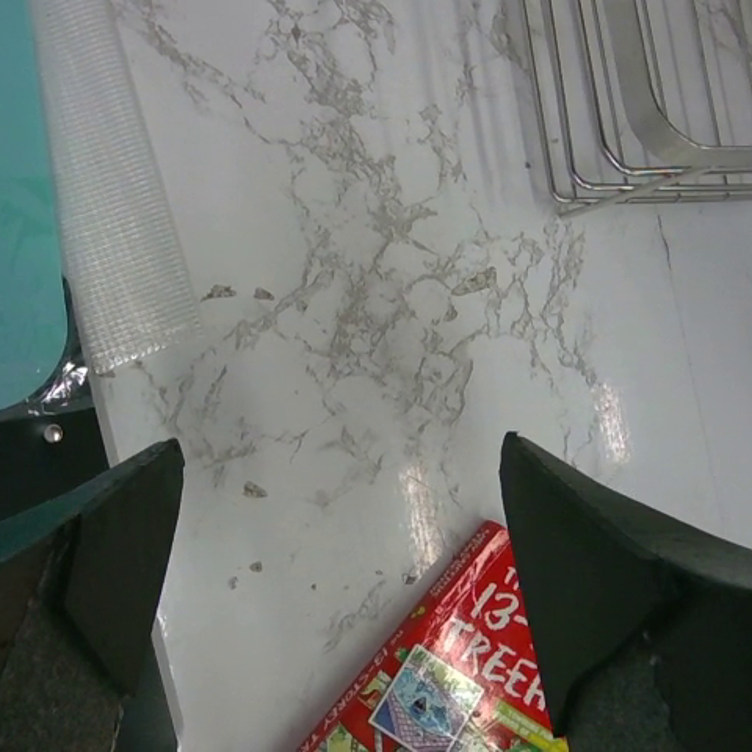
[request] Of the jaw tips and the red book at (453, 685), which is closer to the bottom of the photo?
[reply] The red book at (453, 685)
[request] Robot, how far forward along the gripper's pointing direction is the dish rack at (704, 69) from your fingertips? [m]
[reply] About 0.28 meters
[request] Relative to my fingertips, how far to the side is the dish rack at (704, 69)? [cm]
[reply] Right by 21 centimeters
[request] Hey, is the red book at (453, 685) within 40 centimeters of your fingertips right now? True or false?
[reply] True
